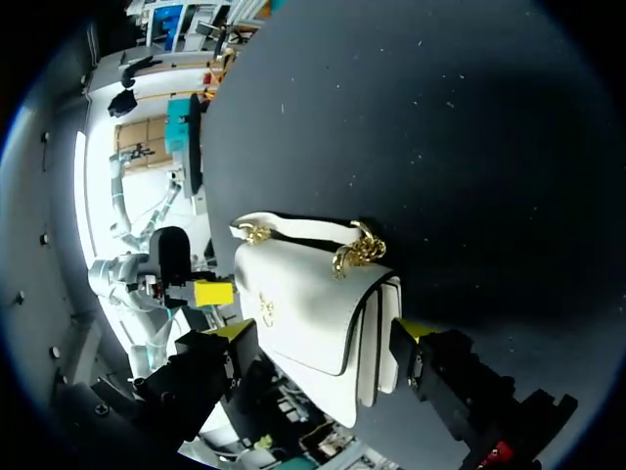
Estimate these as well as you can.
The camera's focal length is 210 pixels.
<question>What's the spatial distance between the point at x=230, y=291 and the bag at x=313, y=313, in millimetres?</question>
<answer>119 mm</answer>
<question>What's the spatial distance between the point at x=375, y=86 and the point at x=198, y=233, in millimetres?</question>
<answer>3247 mm</answer>
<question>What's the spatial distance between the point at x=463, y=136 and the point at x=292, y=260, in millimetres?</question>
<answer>134 mm</answer>
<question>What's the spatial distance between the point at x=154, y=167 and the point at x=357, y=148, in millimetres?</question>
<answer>3162 mm</answer>
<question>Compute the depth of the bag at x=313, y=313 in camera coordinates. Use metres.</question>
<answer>0.113 m</answer>
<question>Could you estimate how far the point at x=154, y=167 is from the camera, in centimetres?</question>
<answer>199.1 cm</answer>
